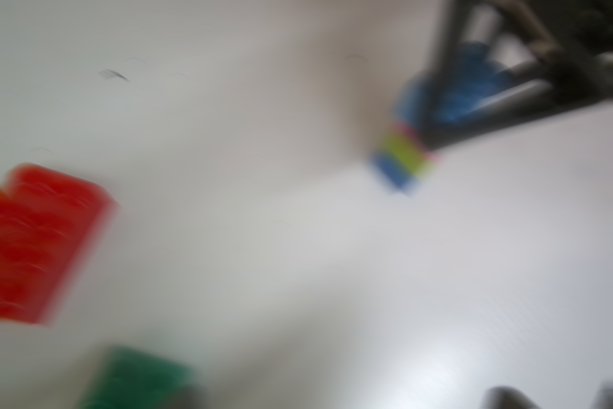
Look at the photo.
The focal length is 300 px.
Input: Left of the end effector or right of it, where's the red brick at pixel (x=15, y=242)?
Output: Left
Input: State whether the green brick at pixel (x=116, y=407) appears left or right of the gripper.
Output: Left
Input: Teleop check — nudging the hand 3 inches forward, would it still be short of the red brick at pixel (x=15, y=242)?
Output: No
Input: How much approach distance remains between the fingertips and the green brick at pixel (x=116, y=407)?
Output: 0.6 inches
